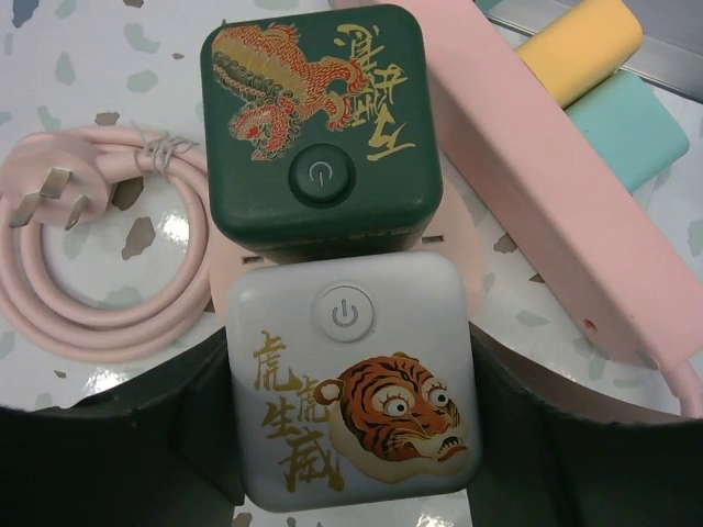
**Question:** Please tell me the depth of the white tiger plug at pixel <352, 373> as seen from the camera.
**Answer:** Its depth is about 0.095 m.

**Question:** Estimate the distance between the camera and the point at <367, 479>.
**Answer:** 0.094 m, roughly.

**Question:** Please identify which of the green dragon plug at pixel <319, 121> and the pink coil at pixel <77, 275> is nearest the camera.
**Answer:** Going with the green dragon plug.

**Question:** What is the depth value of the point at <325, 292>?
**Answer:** Roughly 0.097 m.

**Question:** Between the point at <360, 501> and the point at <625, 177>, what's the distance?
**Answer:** Straight line: 0.149 m.

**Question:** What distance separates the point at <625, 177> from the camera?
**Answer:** Maybe 0.162 m.

